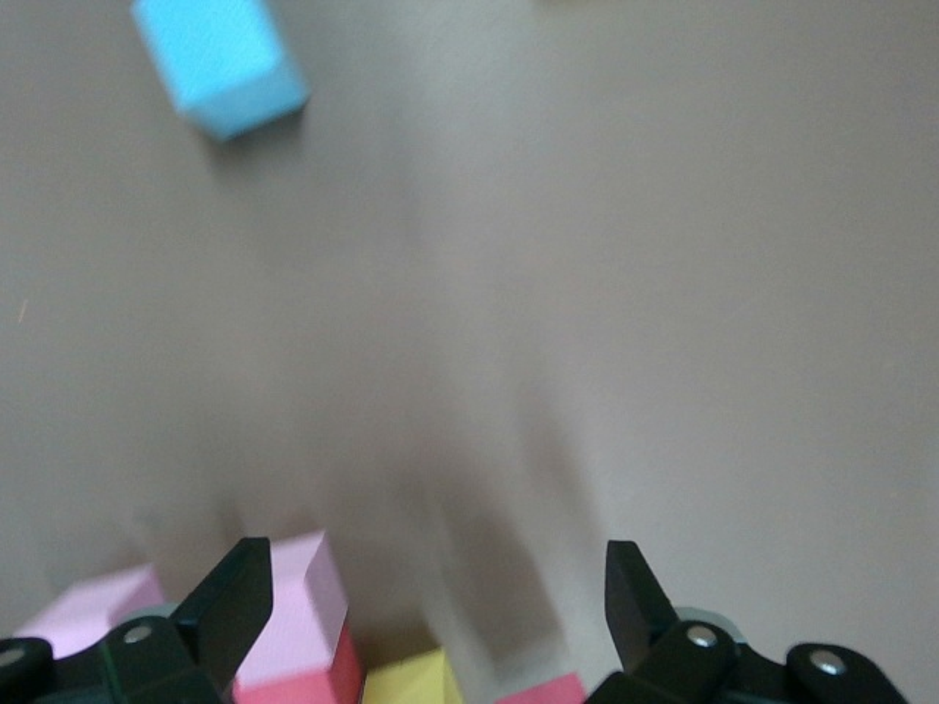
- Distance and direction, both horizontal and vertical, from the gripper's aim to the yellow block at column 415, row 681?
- 32 mm left, 189 mm down.
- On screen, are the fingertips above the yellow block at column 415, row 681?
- Yes.
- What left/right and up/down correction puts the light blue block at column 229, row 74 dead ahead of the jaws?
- 123 mm left, 204 mm up.
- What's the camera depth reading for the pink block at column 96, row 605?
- About 372 mm.
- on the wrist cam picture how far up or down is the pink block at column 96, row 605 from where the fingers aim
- 119 mm down.
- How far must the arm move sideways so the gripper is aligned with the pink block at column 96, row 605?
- 240 mm left.
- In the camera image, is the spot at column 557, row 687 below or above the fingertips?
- Below.
